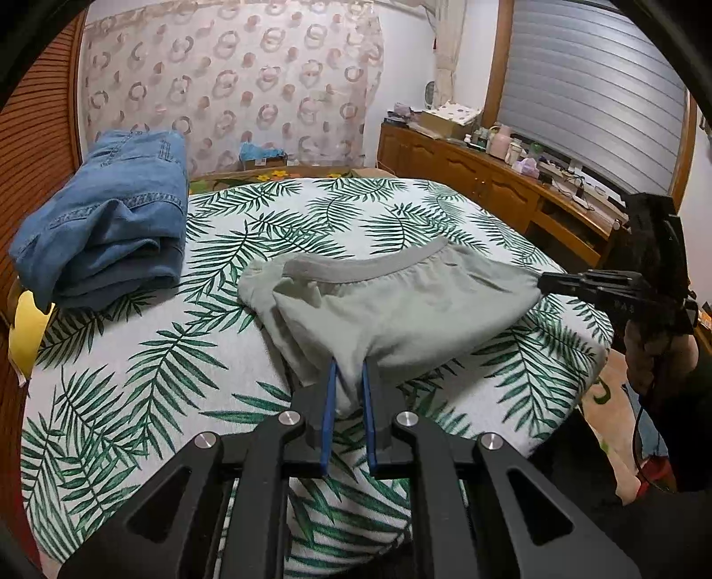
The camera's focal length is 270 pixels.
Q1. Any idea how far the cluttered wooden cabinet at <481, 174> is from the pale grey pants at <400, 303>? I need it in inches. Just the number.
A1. 60.3

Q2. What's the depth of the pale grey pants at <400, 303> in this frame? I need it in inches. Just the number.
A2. 6.9

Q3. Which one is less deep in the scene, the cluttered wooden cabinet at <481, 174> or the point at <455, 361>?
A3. point at <455, 361>

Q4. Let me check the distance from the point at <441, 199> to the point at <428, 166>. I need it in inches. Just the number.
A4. 57.8

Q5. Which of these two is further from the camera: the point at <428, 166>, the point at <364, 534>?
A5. point at <428, 166>

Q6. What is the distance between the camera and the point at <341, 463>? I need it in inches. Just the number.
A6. 5.1

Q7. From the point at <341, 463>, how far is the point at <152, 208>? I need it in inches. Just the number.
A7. 9.1

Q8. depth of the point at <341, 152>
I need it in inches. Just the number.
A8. 77.2

